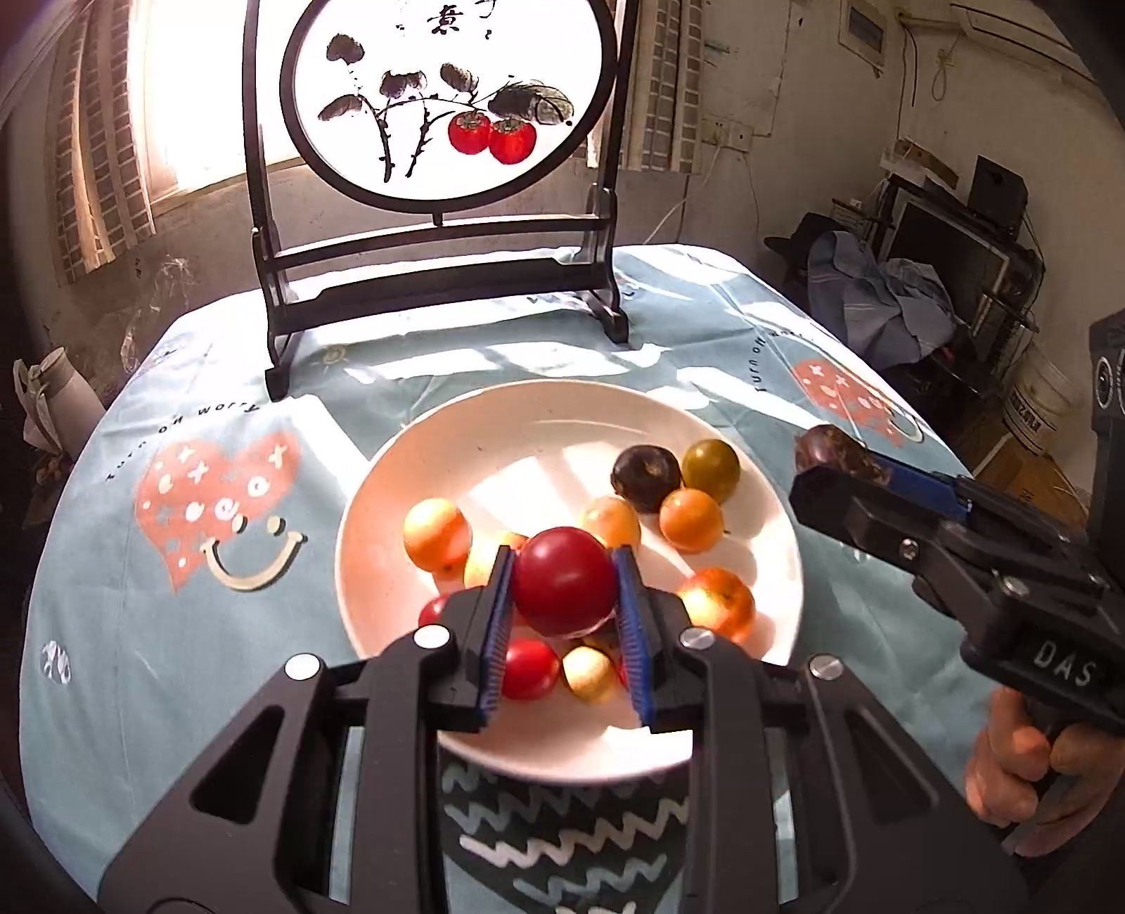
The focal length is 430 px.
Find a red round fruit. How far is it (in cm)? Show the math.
Position in the image: (564, 581)
Opposite edges: (512, 581), (616, 581)
Apparent size = 616 − 512 = 104 px
True size ≈ 2.7 cm
Distance from the camera = focal length × true size / apparent size = 430 × 2.7 / 104 = 11.2 cm
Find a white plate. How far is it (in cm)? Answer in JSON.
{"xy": [760, 486], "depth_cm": 25.8}
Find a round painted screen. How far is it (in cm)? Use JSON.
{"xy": [451, 99], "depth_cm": 27.9}
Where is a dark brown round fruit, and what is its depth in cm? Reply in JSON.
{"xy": [830, 448], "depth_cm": 11.1}
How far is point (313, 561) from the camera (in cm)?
22.6
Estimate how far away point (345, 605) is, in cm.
17.6
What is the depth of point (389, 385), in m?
0.338
